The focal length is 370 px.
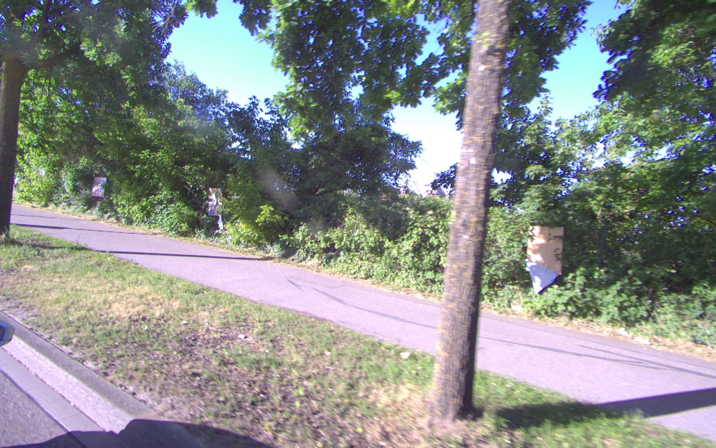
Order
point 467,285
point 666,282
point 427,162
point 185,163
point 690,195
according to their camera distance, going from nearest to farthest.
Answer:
point 467,285, point 666,282, point 690,195, point 427,162, point 185,163

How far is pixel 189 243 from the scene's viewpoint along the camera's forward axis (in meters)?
11.8

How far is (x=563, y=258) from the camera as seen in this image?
6809mm

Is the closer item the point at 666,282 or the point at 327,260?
the point at 666,282

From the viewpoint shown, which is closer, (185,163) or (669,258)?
(669,258)

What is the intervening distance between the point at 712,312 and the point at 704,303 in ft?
1.16

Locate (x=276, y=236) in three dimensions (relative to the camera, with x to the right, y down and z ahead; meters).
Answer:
(-2.37, 0.06, 10.52)

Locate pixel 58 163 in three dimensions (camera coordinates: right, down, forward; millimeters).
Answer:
(-15233, -3436, 18636)

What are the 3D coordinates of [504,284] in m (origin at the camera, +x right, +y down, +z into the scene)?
(2.90, 0.97, 7.37)

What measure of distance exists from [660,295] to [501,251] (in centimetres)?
320

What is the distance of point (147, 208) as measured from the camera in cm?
1357

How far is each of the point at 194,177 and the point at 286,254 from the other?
15.5 feet

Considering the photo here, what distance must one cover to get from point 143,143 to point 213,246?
5.71m

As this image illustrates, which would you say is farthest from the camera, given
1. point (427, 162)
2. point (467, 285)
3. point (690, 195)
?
point (427, 162)

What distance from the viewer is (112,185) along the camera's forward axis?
15.3 meters

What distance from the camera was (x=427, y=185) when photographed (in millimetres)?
9674

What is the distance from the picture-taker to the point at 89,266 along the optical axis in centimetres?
706

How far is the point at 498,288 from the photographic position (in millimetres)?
7391

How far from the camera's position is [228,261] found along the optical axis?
9.33 meters

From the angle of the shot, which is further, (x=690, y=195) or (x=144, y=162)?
(x=144, y=162)

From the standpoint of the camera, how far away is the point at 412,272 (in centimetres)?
834

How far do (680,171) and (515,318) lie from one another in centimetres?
425

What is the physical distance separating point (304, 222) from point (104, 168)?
1256 cm
